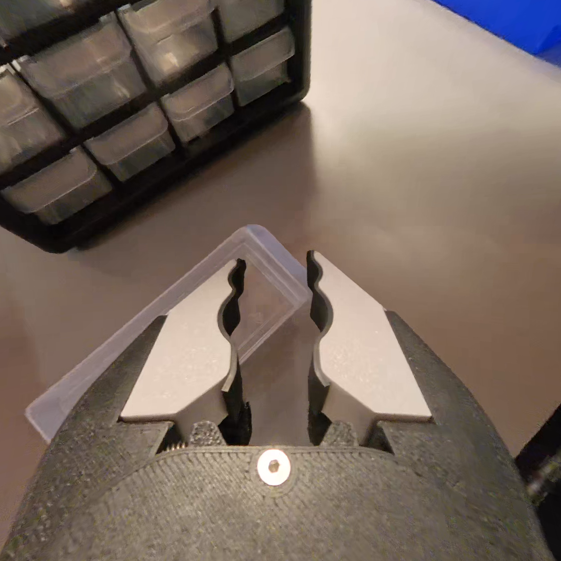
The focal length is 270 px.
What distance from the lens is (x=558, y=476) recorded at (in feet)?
0.537

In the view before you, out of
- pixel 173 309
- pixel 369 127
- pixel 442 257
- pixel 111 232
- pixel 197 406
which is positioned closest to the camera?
pixel 197 406

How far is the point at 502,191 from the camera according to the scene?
20.7 centimetres

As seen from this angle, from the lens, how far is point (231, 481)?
0.156 feet

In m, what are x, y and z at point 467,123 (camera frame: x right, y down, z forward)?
(0.159, -0.134, 0.237)

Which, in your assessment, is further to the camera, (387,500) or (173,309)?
(173,309)

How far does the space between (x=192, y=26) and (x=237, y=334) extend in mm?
199

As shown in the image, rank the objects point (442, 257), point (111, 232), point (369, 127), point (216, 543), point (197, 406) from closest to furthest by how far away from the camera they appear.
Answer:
point (216, 543) < point (197, 406) < point (442, 257) < point (111, 232) < point (369, 127)

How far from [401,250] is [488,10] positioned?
0.918 feet

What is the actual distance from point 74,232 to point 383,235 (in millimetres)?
235

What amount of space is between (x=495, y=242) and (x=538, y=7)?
0.738 ft

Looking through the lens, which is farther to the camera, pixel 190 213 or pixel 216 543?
pixel 190 213

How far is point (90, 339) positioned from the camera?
0.611ft

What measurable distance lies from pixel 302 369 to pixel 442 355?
85 millimetres

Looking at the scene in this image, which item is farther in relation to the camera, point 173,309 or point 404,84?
point 404,84

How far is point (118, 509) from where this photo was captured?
0.043m

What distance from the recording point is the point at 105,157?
7.35 inches

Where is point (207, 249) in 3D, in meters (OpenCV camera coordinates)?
(-0.058, -0.025, 0.209)

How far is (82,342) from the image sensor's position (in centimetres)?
18.6

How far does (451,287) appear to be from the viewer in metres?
0.181

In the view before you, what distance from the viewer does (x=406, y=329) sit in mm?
88

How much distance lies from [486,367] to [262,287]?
144 millimetres

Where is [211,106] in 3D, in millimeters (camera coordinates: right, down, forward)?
(-56, -139, 216)
